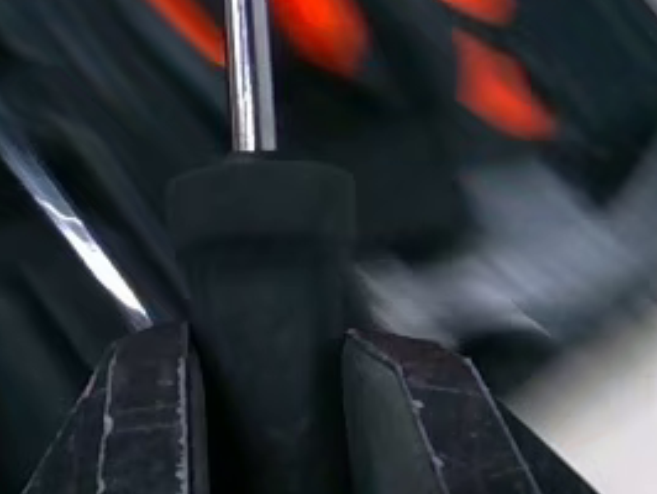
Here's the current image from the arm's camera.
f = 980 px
Prompt: How far away does pixel 470,58 sit from the point where this was shot? In cm, please. Return JSON.
Response: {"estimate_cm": 25.0}

Prompt: Which of the screwdriver seen at 253,275 and pixel 171,435 is at the greater distance from the camera? Return JSON.
Response: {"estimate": "screwdriver seen at 253,275"}

Prompt: Could you estimate how far pixel 267,226 is from the camera? In cm, please. Return JSON.
Response: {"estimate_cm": 10.8}

Prompt: quick check: pixel 386,188 or pixel 250,366 closer to cam? Return JSON.
Response: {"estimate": "pixel 250,366"}

Prompt: Pixel 369,475: less than 6 cm from camera? Return JSON.
Response: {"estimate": false}

Prompt: What's the camera's distance to pixel 438,396? In cm, please. Return JSON.
Response: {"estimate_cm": 8.6}

